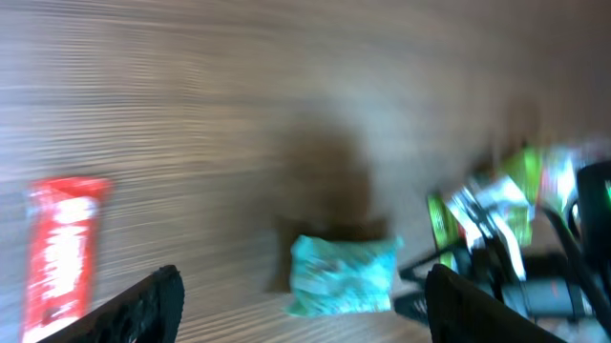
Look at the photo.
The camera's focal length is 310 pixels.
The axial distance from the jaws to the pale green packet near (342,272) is 14.3cm.
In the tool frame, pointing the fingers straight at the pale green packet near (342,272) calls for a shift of 3.3cm to the right and 13.5cm down.
